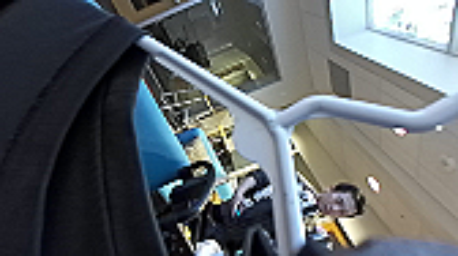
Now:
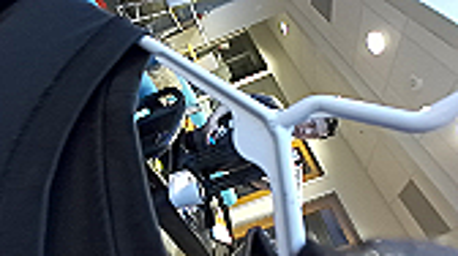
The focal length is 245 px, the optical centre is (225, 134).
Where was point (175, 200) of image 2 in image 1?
out of view
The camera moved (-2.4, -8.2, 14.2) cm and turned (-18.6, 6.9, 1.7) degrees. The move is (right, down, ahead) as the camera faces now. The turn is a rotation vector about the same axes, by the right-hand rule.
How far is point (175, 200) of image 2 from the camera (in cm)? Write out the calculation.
Same point in image 1: out of view, so can't triangulate
Depth by eye ≈ 95.6 cm
